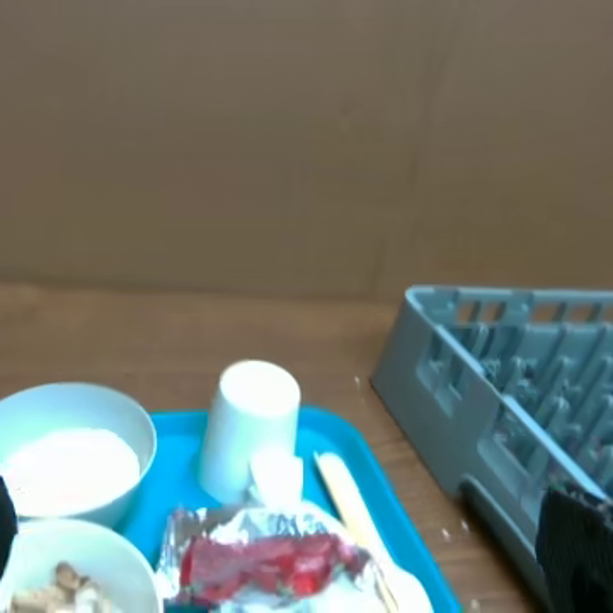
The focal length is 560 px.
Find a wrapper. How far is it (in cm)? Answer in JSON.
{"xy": [254, 559], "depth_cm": 29.0}
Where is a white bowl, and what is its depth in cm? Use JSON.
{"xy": [55, 542], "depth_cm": 30.3}
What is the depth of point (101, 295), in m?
0.62
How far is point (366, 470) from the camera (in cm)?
43.7
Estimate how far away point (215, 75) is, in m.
0.55
